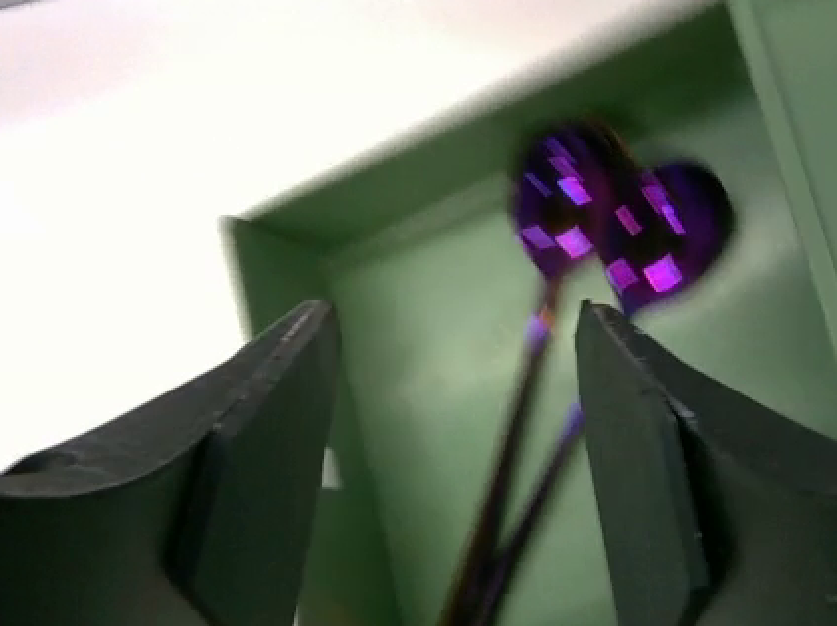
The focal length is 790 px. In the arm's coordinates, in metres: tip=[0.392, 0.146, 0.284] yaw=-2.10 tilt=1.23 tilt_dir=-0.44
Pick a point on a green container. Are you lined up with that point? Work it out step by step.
Green container: at (404, 241)
Going straight down, the gripper lands at: (558, 407)
Gap right in the picture ~ -0.063 m
Gap up in the picture ~ 0.072 m
Picture right, in the arm's axes = (cos(yaw), sin(yaw)) = (cos(-2.10), sin(-2.10)) = (-0.505, -0.863)
Picture up, in the arm's axes = (-sin(yaw), cos(yaw)) = (0.863, -0.505)
Move = gap right * picture right + gap up * picture up = -0.063 * (-0.505, -0.863) + 0.072 * (0.863, -0.505) = (0.094, 0.018) m
Target = tip + move = (0.392, 0.146) + (0.094, 0.018) = (0.486, 0.164) m
Length of the move = sqrt(0.094**2 + 0.018**2) = 0.096 m
Lined up (within 0.02 m)? 0.096 >= 0.02, so no
